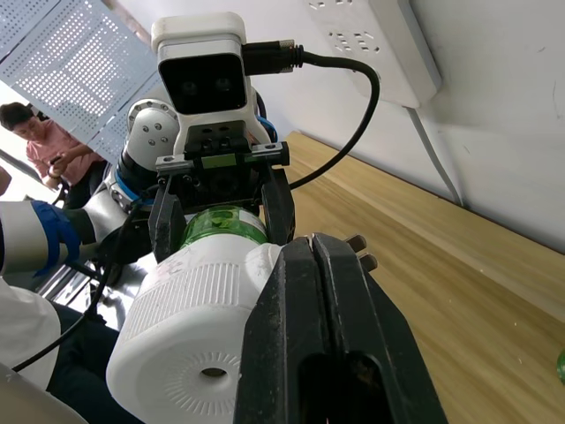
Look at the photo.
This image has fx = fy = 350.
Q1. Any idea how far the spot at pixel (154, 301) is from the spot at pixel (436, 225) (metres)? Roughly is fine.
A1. 0.39 m

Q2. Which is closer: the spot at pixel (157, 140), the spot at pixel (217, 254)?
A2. the spot at pixel (217, 254)

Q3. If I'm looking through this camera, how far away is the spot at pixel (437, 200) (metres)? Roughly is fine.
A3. 0.44 m

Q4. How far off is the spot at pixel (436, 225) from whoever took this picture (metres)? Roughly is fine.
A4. 0.42 m

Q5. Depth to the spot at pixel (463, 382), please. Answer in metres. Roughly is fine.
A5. 0.30 m

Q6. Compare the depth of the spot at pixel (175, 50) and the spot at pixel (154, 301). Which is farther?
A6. the spot at pixel (175, 50)

